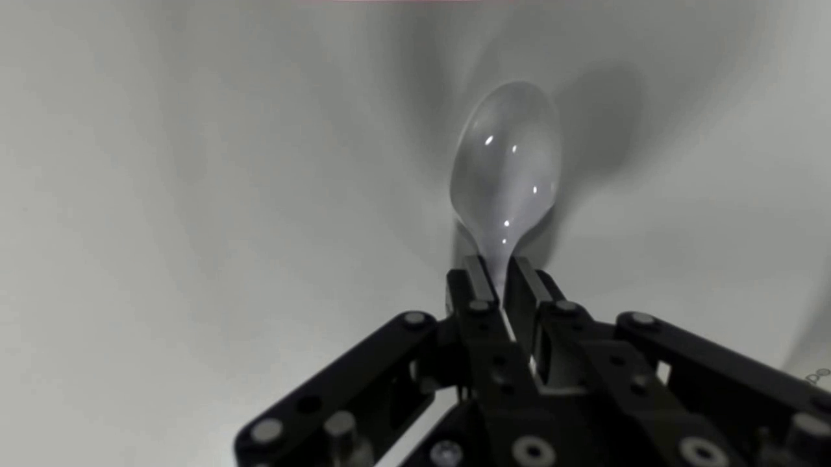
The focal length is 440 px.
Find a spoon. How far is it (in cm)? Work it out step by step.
Pixel: (506, 166)
Opposite edges: (451, 178), (554, 199)
Span in pixels = √((554 − 451)² + (199 − 178)²) = 105 px
Actual span ≈ 3.8 cm
Depth = focal length × actual span ÷ span in pixels = 440 × 3.8 ÷ 105 = 15.9 cm
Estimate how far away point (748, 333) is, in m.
0.18
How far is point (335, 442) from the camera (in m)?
0.08
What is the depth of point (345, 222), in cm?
16.2
